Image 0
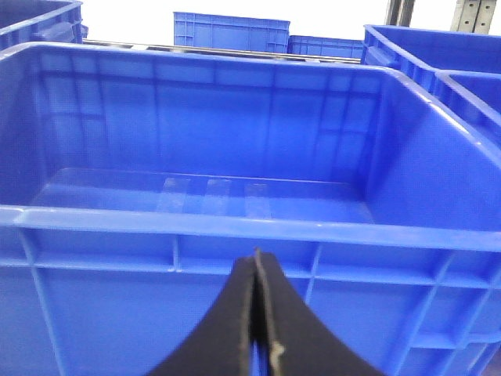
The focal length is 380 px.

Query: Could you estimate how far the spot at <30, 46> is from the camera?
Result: 401 mm
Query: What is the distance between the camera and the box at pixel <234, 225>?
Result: 169 mm
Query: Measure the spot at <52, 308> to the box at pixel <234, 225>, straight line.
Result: 107 mm
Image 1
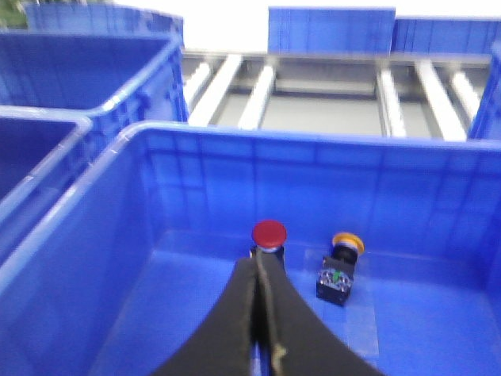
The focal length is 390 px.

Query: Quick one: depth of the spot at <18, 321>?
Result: 264 mm
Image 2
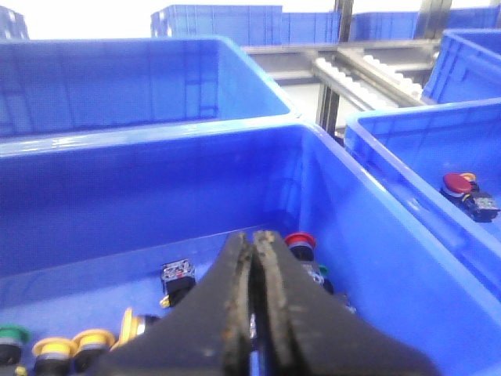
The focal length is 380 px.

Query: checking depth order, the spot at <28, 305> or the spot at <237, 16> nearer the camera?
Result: the spot at <28, 305>
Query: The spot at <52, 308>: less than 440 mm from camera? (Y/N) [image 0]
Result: Y
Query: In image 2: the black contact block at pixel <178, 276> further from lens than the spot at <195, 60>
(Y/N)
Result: N
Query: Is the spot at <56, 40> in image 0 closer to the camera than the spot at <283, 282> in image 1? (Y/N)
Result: N
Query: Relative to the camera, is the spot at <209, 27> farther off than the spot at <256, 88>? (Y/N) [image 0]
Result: Y
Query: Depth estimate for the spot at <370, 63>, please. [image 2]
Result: 1128 mm
